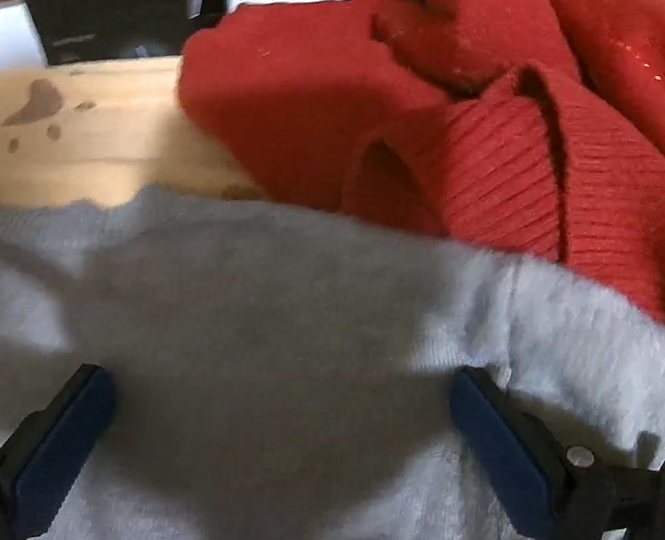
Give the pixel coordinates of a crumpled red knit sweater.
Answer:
(575,113)

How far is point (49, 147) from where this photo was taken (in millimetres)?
167

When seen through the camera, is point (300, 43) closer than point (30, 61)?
Yes

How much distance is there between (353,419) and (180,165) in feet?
0.430

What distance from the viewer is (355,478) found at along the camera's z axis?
0.098 m

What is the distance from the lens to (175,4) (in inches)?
6.54

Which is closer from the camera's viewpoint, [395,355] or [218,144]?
[395,355]

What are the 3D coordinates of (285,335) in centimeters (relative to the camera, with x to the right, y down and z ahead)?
(-1.3, 1.9, 11.5)

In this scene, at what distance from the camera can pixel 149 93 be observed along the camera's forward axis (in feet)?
0.634

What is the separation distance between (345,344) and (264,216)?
51 mm

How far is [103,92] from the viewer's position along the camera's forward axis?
0.625 ft

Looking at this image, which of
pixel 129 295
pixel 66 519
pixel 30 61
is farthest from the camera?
pixel 30 61

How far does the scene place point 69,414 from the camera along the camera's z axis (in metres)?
0.076

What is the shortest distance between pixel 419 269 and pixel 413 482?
59mm

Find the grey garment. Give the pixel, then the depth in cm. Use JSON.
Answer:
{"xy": [276, 301], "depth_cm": 11.9}

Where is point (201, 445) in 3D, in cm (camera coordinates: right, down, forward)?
(-3.4, 4.9, 10.0)

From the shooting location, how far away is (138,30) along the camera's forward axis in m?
0.176

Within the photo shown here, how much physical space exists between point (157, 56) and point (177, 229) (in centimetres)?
12.7

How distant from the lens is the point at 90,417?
0.284 feet
